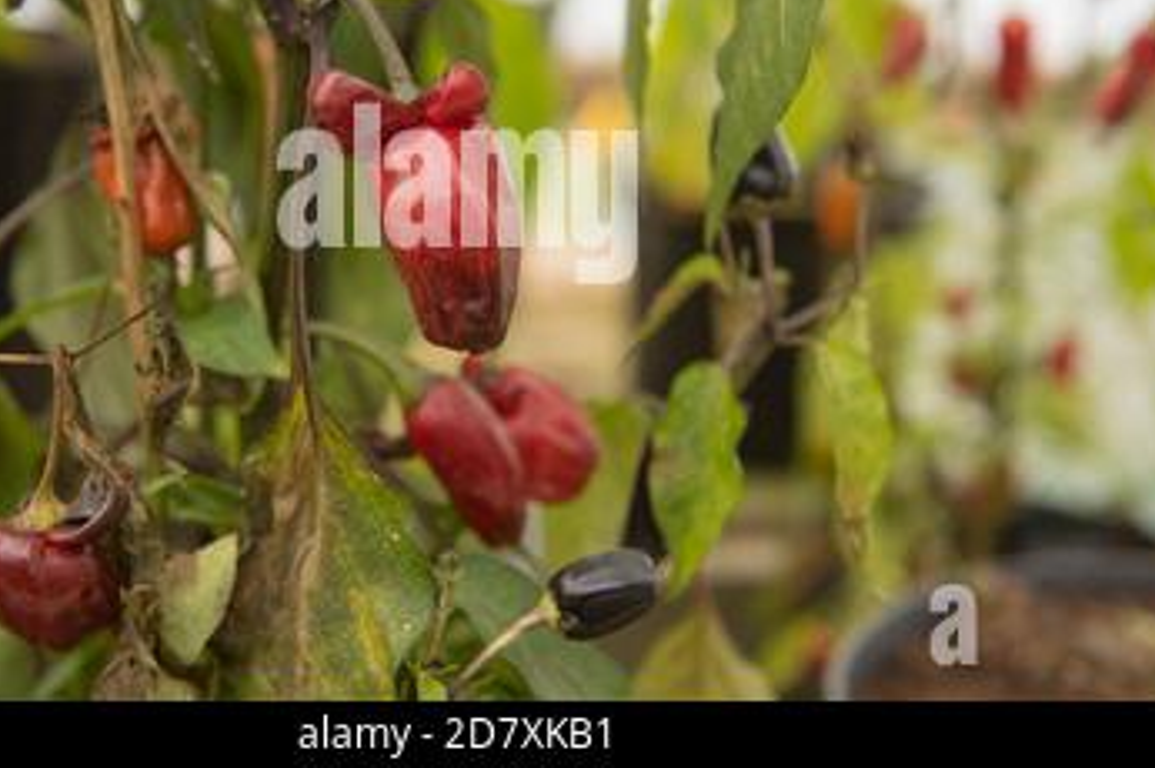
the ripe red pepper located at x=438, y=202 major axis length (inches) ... 1.7
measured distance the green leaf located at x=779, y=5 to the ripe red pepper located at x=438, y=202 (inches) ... 2.9
